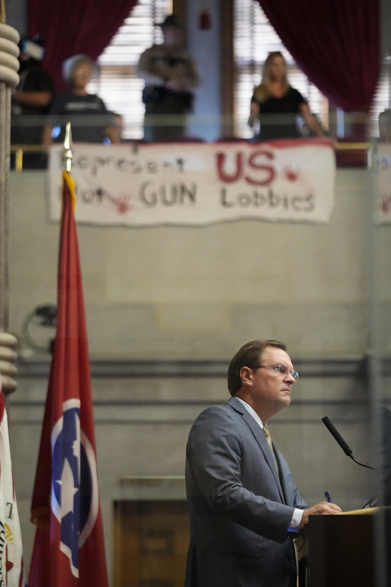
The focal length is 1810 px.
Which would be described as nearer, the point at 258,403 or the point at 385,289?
the point at 385,289

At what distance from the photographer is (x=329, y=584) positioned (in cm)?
452

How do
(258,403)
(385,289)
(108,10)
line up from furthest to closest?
(108,10) > (258,403) > (385,289)

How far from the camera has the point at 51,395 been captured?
19.2 ft

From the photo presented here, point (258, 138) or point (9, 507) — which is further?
point (258, 138)

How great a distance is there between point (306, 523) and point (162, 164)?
15.2 feet

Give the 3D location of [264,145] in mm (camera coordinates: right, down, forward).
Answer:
(358, -762, 9344)

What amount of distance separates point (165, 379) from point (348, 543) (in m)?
4.17

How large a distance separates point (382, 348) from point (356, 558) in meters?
0.56

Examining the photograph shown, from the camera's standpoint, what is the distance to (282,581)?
16.1ft

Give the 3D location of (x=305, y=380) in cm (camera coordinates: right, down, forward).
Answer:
(49, 38, 801)

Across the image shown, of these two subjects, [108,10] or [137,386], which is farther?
[108,10]

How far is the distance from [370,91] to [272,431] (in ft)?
23.8

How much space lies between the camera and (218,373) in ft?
27.7

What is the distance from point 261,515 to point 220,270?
4462 millimetres

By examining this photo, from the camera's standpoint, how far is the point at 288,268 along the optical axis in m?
9.32

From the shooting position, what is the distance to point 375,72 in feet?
45.0

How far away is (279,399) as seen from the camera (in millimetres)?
5266

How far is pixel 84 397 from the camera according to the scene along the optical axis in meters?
5.86

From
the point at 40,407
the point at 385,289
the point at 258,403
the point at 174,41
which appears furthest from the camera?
the point at 174,41

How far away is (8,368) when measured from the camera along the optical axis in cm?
543

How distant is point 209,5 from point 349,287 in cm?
537

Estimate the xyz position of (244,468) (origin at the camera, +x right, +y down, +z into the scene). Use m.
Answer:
(0.14, 0.48, 5.03)
